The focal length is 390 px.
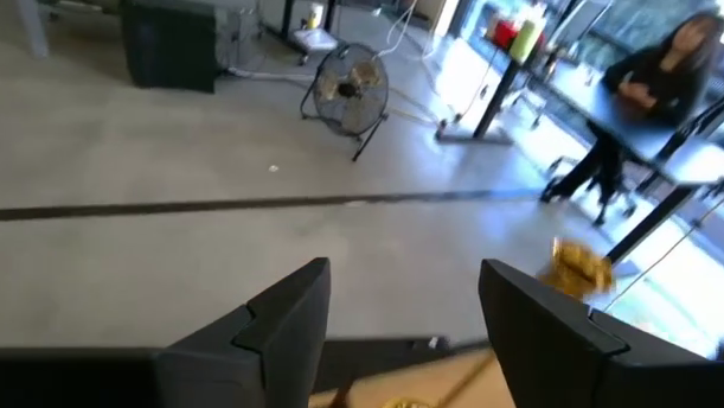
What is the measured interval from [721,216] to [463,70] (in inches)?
100.56

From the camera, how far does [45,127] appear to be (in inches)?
73.67

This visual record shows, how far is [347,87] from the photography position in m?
2.325

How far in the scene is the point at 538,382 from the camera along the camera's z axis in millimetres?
74

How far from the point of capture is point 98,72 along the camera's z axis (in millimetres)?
2323

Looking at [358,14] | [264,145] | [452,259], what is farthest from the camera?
[358,14]

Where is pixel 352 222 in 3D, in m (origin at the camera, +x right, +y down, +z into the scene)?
(-0.048, 0.094, 1.964)

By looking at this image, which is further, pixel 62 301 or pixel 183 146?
pixel 183 146

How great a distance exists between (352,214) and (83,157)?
1299mm

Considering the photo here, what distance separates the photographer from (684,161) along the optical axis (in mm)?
1697

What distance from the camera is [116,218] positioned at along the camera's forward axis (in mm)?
1590

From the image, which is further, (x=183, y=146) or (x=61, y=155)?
(x=183, y=146)

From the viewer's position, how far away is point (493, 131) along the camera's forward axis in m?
3.241

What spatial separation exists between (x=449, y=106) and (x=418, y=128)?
632 mm

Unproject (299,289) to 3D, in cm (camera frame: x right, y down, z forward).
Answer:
(-1.3, 1.8, 8.2)

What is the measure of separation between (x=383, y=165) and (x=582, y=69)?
4.844 ft

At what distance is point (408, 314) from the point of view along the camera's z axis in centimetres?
163.0

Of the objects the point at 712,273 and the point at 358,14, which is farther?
the point at 358,14

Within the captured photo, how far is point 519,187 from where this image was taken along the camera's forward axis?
2696mm

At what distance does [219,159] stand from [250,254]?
2.177 feet

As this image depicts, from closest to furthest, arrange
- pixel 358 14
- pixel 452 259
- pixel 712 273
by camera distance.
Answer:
pixel 452 259 → pixel 712 273 → pixel 358 14

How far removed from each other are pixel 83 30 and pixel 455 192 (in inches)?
108.23

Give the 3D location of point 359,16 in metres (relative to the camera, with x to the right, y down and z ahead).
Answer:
(-0.026, -2.199, 4.493)
